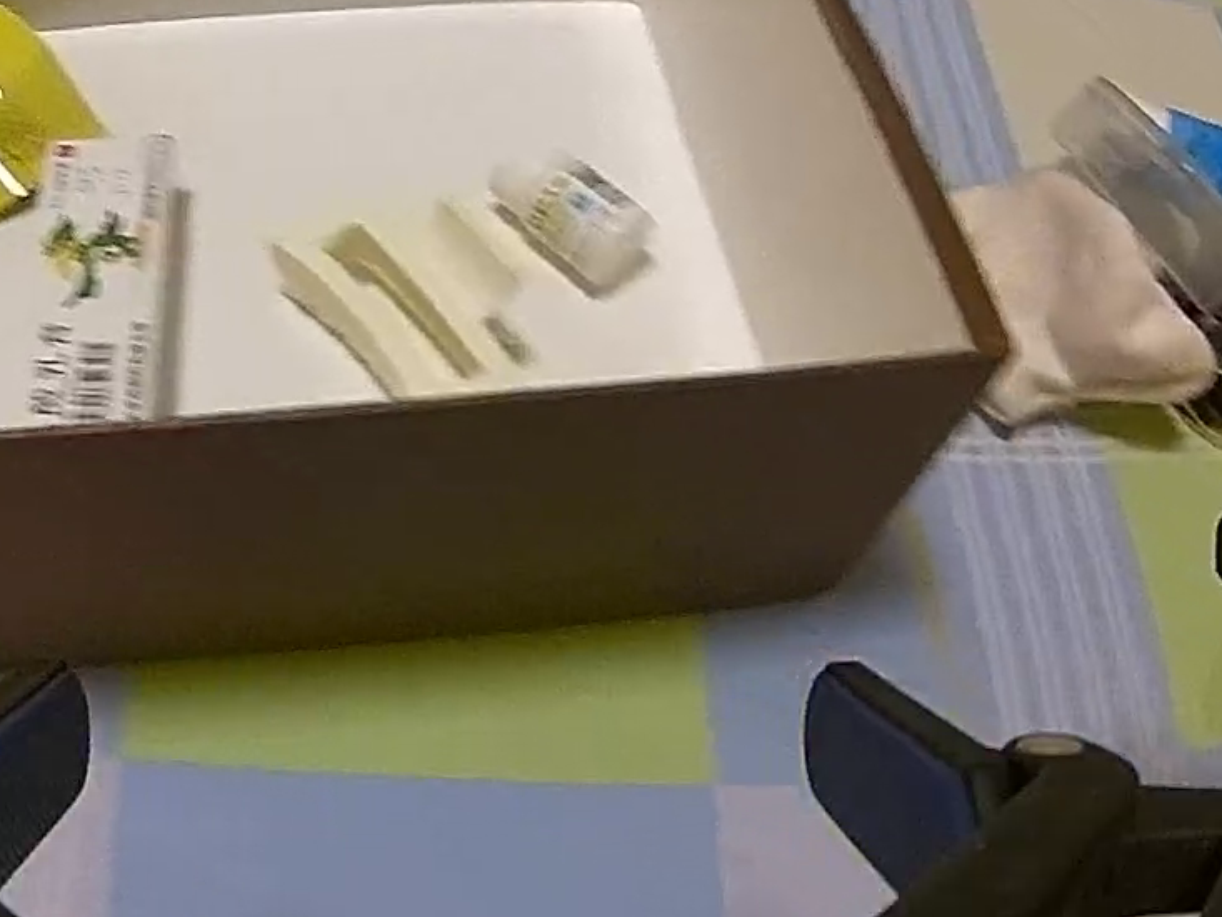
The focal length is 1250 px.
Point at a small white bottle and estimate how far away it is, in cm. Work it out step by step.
Location: (575, 217)
Edges: (516, 166), (636, 267)
Size in pixels = √((636 - 516)² + (267 - 166)²) = 157 px
Actual size ≈ 4.8 cm
Depth = focal length · actual size / size in pixels = 1250 · 4.8 / 157 = 38.2 cm
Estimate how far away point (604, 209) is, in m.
0.37
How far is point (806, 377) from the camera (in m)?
0.23
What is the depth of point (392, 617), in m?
0.30
